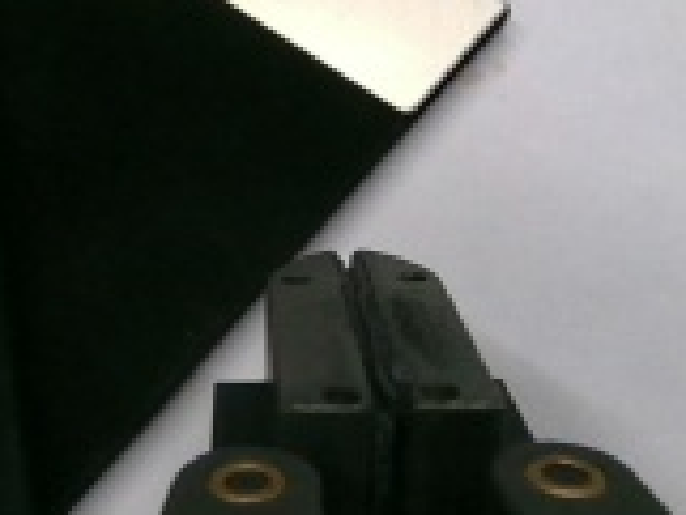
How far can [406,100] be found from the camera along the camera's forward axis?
156 millimetres

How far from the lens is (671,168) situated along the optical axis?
0.506 feet

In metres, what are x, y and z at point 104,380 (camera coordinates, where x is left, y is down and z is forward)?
(0.035, 0.018, 0.132)

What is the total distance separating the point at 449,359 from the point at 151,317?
0.215 ft

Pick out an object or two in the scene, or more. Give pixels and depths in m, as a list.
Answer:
- plate (6, 159): 0.146 m

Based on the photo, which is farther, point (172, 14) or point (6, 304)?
point (172, 14)

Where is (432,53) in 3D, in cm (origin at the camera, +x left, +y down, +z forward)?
(-1.5, -3.5, 16.1)

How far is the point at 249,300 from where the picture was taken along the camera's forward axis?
0.138 metres

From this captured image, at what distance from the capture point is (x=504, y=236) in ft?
0.484

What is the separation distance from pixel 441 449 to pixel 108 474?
0.063 m

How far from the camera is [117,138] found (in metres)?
0.149

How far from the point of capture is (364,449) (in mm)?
77

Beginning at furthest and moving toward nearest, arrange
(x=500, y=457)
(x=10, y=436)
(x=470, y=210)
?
1. (x=470, y=210)
2. (x=10, y=436)
3. (x=500, y=457)

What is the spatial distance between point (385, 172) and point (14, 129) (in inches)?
2.41

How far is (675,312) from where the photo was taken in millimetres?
144

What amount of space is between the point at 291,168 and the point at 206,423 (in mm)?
46

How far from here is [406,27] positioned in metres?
0.163

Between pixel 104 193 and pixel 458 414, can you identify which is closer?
pixel 458 414
